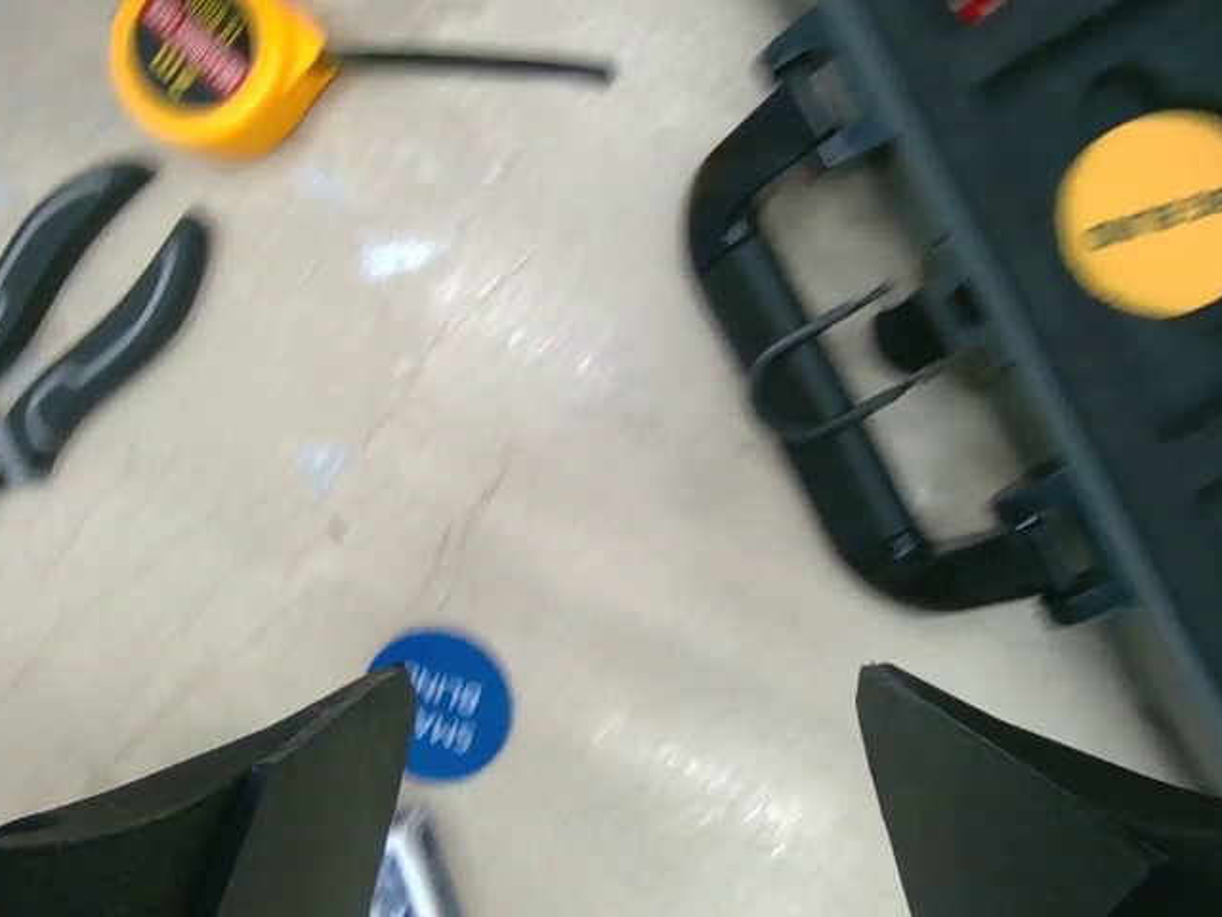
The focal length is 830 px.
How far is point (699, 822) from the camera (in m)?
0.255
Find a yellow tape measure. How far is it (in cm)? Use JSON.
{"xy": [226, 67], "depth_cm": 24.1}
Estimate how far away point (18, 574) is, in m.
0.279
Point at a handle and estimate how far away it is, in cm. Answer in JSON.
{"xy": [130, 335], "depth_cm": 25.9}
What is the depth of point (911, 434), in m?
0.235
